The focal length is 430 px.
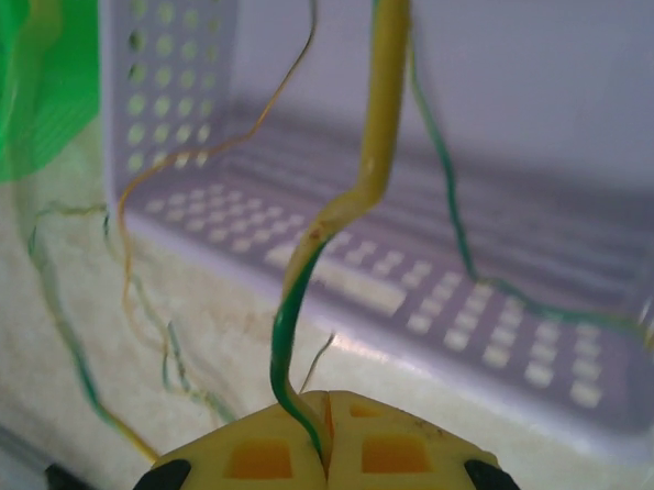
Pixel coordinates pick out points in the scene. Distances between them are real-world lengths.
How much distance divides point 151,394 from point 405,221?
302 mm

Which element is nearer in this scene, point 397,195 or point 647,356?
point 647,356

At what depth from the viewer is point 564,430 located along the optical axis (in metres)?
0.133

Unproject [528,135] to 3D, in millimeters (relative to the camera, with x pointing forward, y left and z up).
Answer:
(191, -89, 48)

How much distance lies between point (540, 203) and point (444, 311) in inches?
2.73

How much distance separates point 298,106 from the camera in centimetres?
24.4

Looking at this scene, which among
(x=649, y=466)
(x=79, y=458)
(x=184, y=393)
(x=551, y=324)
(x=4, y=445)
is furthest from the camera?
(x=4, y=445)

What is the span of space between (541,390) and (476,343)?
0.087 feet

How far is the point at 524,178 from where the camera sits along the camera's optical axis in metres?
0.196

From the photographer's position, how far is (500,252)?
0.208 meters

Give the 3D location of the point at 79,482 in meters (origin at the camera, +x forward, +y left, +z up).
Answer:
(0.516, 0.301, -0.289)

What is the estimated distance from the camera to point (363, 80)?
22.2 centimetres

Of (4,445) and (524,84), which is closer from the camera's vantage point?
(524,84)

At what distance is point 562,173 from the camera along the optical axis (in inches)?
7.39

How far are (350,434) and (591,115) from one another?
0.564 feet

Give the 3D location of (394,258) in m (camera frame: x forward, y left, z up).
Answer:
(0.213, -0.033, -0.007)

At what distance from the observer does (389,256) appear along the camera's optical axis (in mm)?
215

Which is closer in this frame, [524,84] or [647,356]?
[647,356]

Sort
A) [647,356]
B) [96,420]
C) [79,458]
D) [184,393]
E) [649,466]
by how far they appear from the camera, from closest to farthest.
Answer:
1. [647,356]
2. [649,466]
3. [184,393]
4. [96,420]
5. [79,458]

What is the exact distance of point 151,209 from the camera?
8.79 inches

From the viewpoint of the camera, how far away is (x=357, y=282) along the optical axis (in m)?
0.229

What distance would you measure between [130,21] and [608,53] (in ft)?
0.672

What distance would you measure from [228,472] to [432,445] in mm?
32
